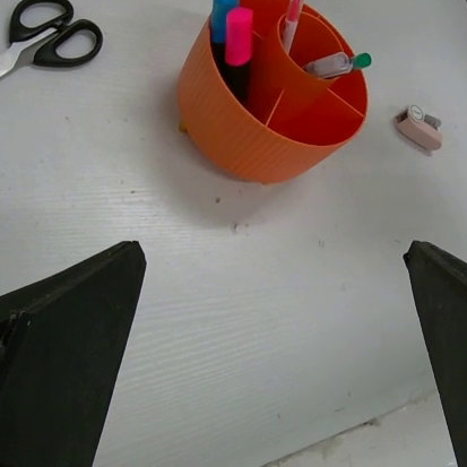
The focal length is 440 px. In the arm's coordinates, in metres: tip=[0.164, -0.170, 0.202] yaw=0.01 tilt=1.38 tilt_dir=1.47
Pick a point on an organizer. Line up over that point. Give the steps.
Organizer: at (320, 105)
Going straight down, the gripper lands at: (135, 336)
Gap right in the picture ≈ 0.111 m
Gap up in the picture ≈ 0.194 m
Picture right, in the arm's axes = (cos(yaw), sin(yaw)) = (cos(0.01), sin(0.01)) = (1.000, 0.010)
Picture up, in the arm's axes = (-sin(yaw), cos(yaw)) = (-0.010, 1.000)
Move = gap right × picture right + gap up × picture up = 0.111 × (1.000, 0.010) + 0.194 × (-0.010, 1.000) = (0.109, 0.195) m
Goal = tip + move = (0.164, -0.170) + (0.109, 0.195) = (0.273, 0.025) m
Distance to move = √(0.109² + 0.195²) = 0.223 m
Lined up before the move (within 0.02 m)? 0.223 ≥ 0.02, so no
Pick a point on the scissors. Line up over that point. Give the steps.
Scissors: at (34, 45)
Going straight down, the gripper lands at: (135, 336)
Gap right in the picture ≈ -0.110 m
Gap up in the picture ≈ 0.203 m
Picture right, in the arm's axes = (cos(yaw), sin(yaw)) = (cos(0.01), sin(0.01)) = (1.000, 0.010)
Picture up, in the arm's axes = (-sin(yaw), cos(yaw)) = (-0.010, 1.000)
Move = gap right × picture right + gap up × picture up = -0.110 × (1.000, 0.010) + 0.203 × (-0.010, 1.000) = (-0.112, 0.202) m
Goal = tip + move = (0.164, -0.170) + (-0.112, 0.202) = (0.052, 0.032) m
Distance to move = √((-0.112)² + 0.202²) = 0.231 m
Lined up before the move (within 0.02 m)? 0.231 ≥ 0.02, so no
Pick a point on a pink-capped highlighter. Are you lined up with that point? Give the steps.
Pink-capped highlighter: at (238, 53)
Going straight down, the gripper lands at: (135, 336)
Gap right in the picture ≈ 0.018 m
Gap up in the picture ≈ 0.178 m
Picture right, in the arm's axes = (cos(yaw), sin(yaw)) = (cos(0.01), sin(0.01)) = (1.000, 0.010)
Picture up, in the arm's axes = (-sin(yaw), cos(yaw)) = (-0.010, 1.000)
Move = gap right × picture right + gap up × picture up = 0.018 × (1.000, 0.010) + 0.178 × (-0.010, 1.000) = (0.016, 0.178) m
Goal = tip + move = (0.164, -0.170) + (0.016, 0.178) = (0.180, 0.008) m
Distance to move = √(0.016² + 0.178²) = 0.179 m
Lined up (within 0.02 m)? 0.179 ≥ 0.02, so no
